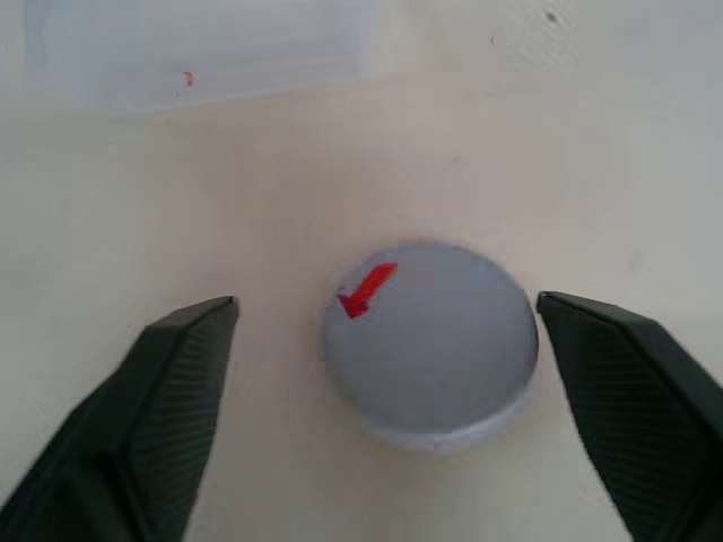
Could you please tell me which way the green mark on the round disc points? The mark on the round disc is actually red, not green, and it points down and to the left.
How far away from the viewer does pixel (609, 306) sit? Roughly 8 centimetres.
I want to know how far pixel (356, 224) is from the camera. Roughly 14 centimetres.
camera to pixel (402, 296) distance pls Roughly 10 centimetres.
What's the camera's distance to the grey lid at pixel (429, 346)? Roughly 10 centimetres.
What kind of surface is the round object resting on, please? A pale, off-white flat surface
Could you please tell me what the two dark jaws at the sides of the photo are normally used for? Gripping and picking up objects
